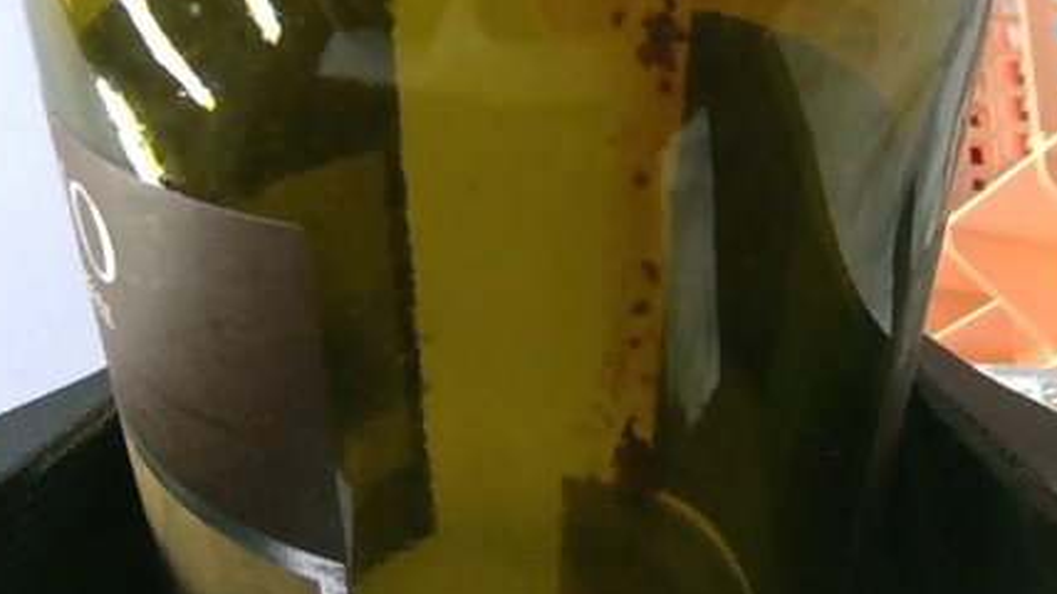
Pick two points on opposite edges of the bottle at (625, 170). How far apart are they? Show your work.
Real span ≈ 6.1 cm
Edge pixels: (65, 170), (949, 170)
Span in pixels = 949 − 65 = 884 px
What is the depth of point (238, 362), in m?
0.07
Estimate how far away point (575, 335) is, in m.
0.07
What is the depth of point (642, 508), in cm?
7.2
